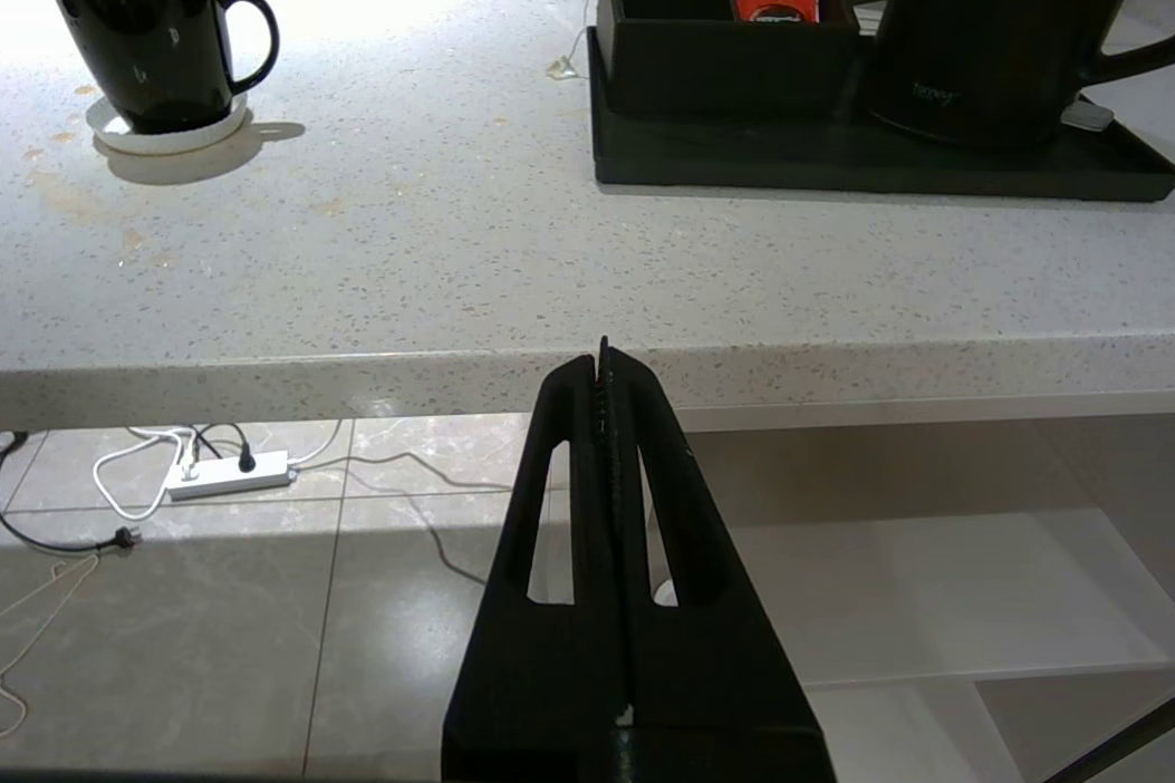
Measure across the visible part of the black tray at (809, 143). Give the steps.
Real span ≈ 32.6 cm
Opposite edges: (591, 104), (1126, 200)
Apparent span = √((1126 - 591)² + (200 - 104)²) = 544 px
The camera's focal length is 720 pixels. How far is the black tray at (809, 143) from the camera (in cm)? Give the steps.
Depth = focal length × real span / apparent span = 720 × 32.6 / 544 = 43.1 cm
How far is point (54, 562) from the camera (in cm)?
124.7
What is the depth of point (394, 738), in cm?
107.7
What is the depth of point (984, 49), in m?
0.429
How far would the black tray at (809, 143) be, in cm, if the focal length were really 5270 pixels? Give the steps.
Depth = focal length × real span / apparent span = 5270 × 32.6 / 544 = 315.8 cm
